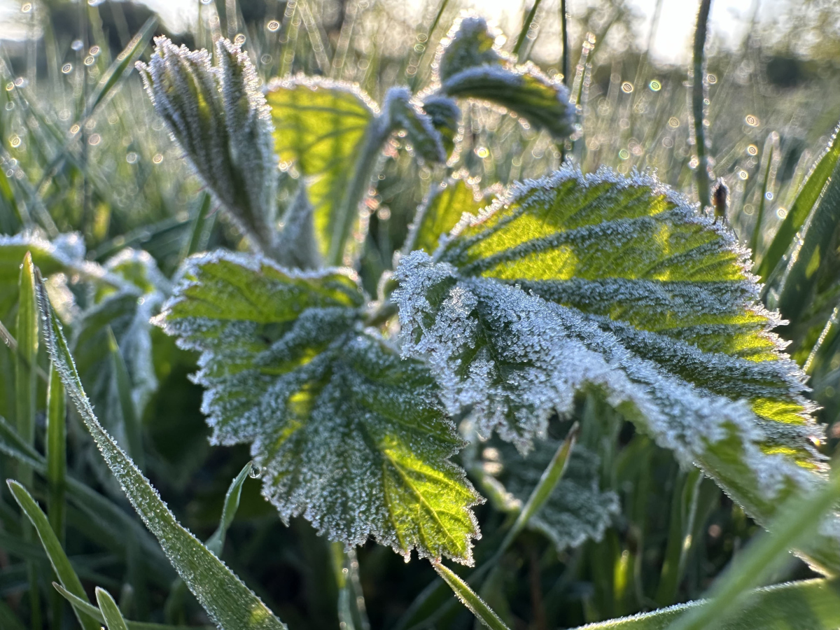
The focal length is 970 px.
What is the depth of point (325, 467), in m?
0.11
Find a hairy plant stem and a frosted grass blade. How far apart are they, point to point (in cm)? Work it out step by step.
Hairy plant stem: pixel (358, 186), depth ~ 16.0 cm
Frosted grass blade: pixel (228, 511), depth ~ 11.0 cm
Difference in the image plane ~ 4.5 cm
Depth difference = 16.0 - 11.0 = 5.0 cm
Straight-line distance = sqrt(difference in the image plane**2 + depth difference**2) = sqrt(4.5**2 + 5.0**2) = 6.7 cm
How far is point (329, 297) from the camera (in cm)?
12.9
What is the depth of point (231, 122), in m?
0.13
